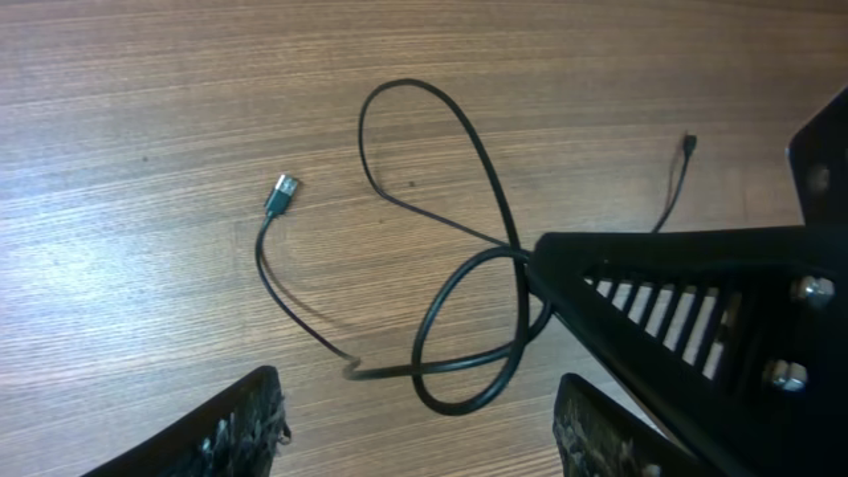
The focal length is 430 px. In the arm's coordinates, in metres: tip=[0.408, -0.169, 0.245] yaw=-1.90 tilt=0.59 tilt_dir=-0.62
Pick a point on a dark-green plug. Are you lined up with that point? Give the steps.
Dark-green plug: pixel (282, 195)
Going straight down, the gripper lands at: (362, 313)
Gap right in the image ~ -0.065 m
Gap up in the image ~ 0.090 m
Image right, in the arm's axes = (cos(yaw), sin(yaw)) = (cos(-1.90), sin(-1.90)) = (-0.323, -0.946)
Image up, in the arm's axes = (-sin(yaw), cos(yaw)) = (0.946, -0.323)
Move = gap right * image right + gap up * image up = -0.065 * (-0.323, -0.946) + 0.090 * (0.946, -0.323) = (0.106, 0.032) m
New position = tip + move = (0.408, -0.169) + (0.106, 0.032) = (0.514, -0.137) m
Distance to move = sqrt(0.106**2 + 0.032**2) = 0.111 m
Lined up (within 0.02 m)? 0.111 >= 0.02, so no
